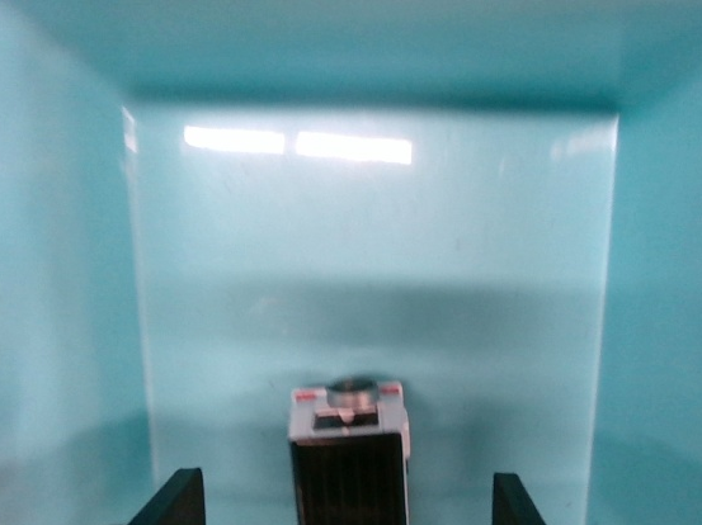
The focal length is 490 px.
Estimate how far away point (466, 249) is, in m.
0.230
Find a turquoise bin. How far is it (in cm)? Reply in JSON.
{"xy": [52, 254], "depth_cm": 16.8}
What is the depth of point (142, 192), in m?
0.217
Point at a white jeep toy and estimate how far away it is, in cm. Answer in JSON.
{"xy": [352, 501], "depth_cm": 18.7}
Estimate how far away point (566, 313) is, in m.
0.238
